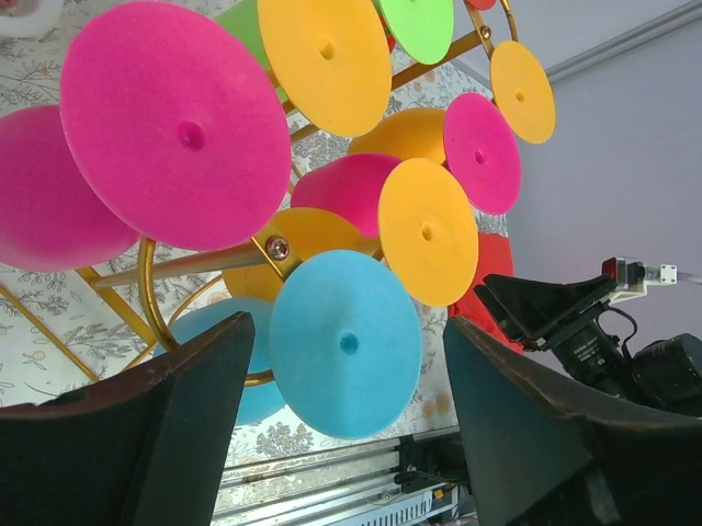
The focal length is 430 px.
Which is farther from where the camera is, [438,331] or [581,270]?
[581,270]

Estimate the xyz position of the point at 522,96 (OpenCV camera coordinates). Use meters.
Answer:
(0.121, -0.123, 0.302)

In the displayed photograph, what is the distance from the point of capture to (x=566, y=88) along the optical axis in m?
0.925

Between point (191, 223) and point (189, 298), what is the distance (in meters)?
0.358

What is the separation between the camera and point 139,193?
0.120m

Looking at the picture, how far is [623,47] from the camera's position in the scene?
83.2 centimetres

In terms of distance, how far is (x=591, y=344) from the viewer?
0.449 meters

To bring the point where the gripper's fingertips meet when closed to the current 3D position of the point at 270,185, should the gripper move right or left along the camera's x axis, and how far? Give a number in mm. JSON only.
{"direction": "left", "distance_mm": 26}

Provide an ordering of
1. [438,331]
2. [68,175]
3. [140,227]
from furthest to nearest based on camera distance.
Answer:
[438,331] → [68,175] → [140,227]

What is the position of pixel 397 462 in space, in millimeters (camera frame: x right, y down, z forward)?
(66, 290, 634)

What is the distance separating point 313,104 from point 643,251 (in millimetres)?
825

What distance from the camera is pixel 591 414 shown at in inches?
2.57

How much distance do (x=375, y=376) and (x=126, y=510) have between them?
0.112 metres

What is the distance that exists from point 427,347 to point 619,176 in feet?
1.701

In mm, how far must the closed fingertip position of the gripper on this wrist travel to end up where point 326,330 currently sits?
18

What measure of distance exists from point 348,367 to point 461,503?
0.678 m

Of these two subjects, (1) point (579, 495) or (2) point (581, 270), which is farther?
(2) point (581, 270)

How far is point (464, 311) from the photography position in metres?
0.750

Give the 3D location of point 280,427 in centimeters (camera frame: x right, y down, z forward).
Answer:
(-8.9, 19.3, 51.6)

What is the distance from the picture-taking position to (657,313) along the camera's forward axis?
0.750 m

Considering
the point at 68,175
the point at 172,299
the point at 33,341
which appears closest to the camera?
the point at 68,175

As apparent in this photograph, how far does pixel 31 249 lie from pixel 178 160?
0.391ft

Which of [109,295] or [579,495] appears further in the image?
[109,295]

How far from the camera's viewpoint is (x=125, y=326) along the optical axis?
0.421 metres

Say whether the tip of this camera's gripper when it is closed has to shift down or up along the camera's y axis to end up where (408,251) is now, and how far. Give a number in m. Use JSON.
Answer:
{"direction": "up", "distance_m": 0.027}

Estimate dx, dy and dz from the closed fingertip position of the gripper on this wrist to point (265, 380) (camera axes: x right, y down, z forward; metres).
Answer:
(-0.028, 0.022, 0.003)

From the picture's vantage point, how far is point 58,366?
38.1 cm
